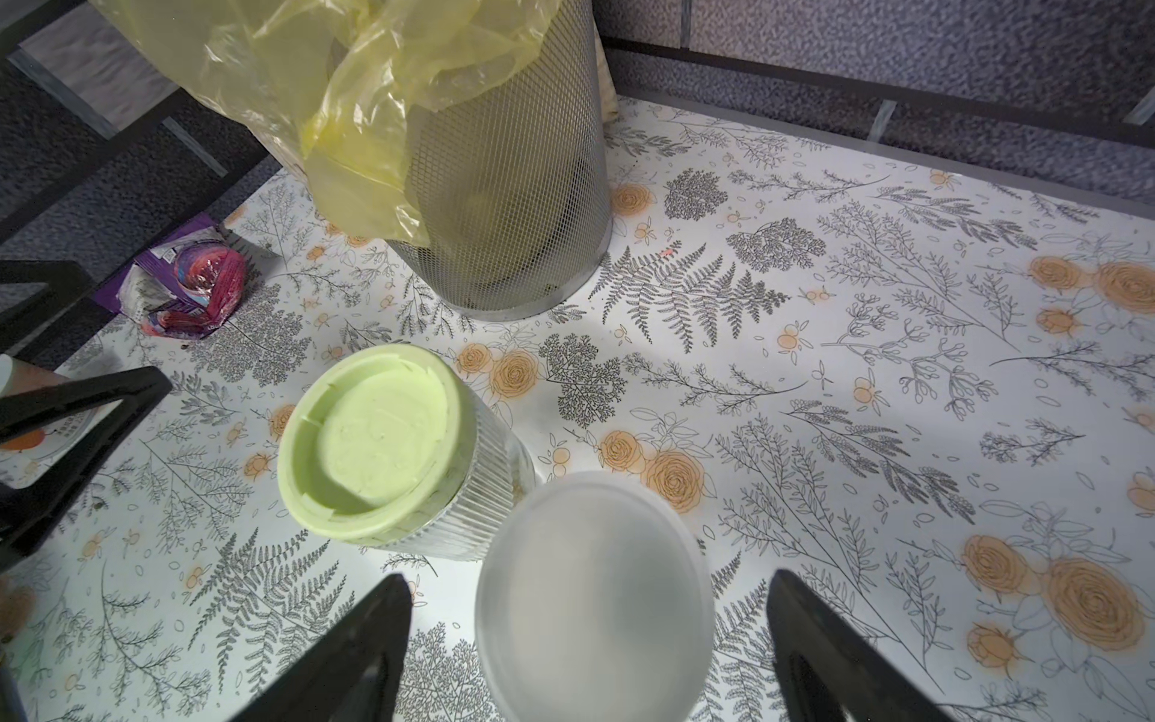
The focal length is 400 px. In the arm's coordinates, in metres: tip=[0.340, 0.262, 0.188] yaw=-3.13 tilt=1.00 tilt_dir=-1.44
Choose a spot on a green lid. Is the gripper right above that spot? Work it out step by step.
Green lid: pixel (379, 437)
Spot straight below the gripper: (638, 606)
Gap right in the image ≈ -0.099 m
Gap up in the image ≈ 0.057 m
Image right, in the arm's axes = (cos(yaw), sin(yaw)) = (cos(-3.13), sin(-3.13)) = (-1.000, -0.012)
Image up, in the arm's axes = (-sin(yaw), cos(yaw)) = (0.012, -1.000)
Move = gap right * image right + gap up * image up = -0.099 * (-1.000, -0.012) + 0.057 * (0.012, -1.000) = (0.100, -0.056) m
Target = tip + move = (0.340, 0.262) + (0.100, -0.056) = (0.440, 0.206) m
Distance to move = sqrt(0.100^2 + (-0.056)^2) = 0.115 m
Lined up (within 0.02 m)? 0.115 >= 0.02, so no
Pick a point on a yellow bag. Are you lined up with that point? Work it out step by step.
Yellow bag: pixel (322, 71)
Spot straight below the gripper: (638, 606)
Gap right in the image ≈ -0.091 m
Gap up in the image ≈ 0.157 m
Image right, in the arm's axes = (cos(yaw), sin(yaw)) = (cos(-3.13), sin(-3.13)) = (-1.000, -0.012)
Image up, in the arm's axes = (-sin(yaw), cos(yaw)) = (0.012, -1.000)
Move = gap right * image right + gap up * image up = -0.091 * (-1.000, -0.012) + 0.157 * (0.012, -1.000) = (0.093, -0.156) m
Target = tip + move = (0.340, 0.262) + (0.093, -0.156) = (0.433, 0.106) m
Distance to move = sqrt(0.093^2 + (-0.156)^2) = 0.182 m
Lined up (within 0.02 m)? 0.182 >= 0.02, so no
